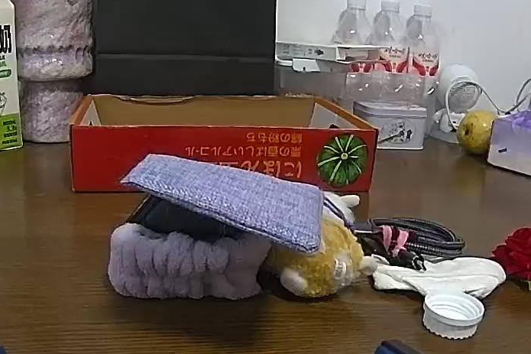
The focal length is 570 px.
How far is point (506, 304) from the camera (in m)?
0.37
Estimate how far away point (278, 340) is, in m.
0.33
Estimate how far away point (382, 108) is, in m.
0.81
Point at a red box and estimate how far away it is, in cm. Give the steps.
Position in the image: (301, 138)
Edges: (70, 143), (376, 144)
Size in pixels = sqrt((376 - 70)**2 + (144 - 143)**2) = 306 px
True size ~ 32.4 cm
Distance from the camera = focal length * true size / size in pixels = 570 * 32.4 / 306 = 60.4 cm
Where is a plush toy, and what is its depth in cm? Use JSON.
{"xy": [314, 276], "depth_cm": 36.3}
